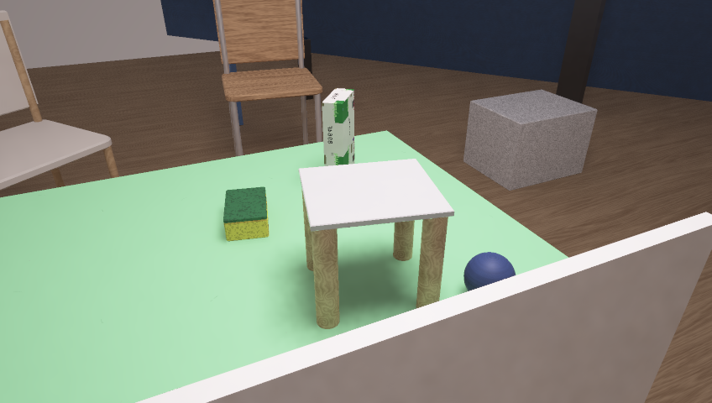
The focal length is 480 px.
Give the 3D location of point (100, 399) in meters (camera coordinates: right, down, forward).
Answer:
(-0.272, 0.210, 0.508)

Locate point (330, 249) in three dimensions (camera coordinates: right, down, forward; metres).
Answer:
(-0.029, 0.054, 0.540)

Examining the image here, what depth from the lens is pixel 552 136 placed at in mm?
2231

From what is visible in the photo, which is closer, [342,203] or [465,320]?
[465,320]

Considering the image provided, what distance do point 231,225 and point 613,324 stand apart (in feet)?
1.767

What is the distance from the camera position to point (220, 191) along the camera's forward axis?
3.000 ft

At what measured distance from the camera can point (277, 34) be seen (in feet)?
7.846

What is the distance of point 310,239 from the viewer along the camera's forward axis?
26.47 inches

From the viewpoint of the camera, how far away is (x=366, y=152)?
107.6 cm

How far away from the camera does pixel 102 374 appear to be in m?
0.537

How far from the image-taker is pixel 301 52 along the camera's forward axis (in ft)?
8.052

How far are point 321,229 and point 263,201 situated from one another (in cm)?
30.1

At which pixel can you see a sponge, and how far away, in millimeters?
[246,214], 761 millimeters

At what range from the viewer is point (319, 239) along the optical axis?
0.532 m

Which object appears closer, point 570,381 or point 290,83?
point 570,381

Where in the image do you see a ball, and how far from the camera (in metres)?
[487, 270], 0.603 metres

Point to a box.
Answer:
[338, 128]

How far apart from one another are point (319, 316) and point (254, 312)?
3.63 inches

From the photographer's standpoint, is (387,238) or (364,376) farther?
(387,238)

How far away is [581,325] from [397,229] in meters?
0.281
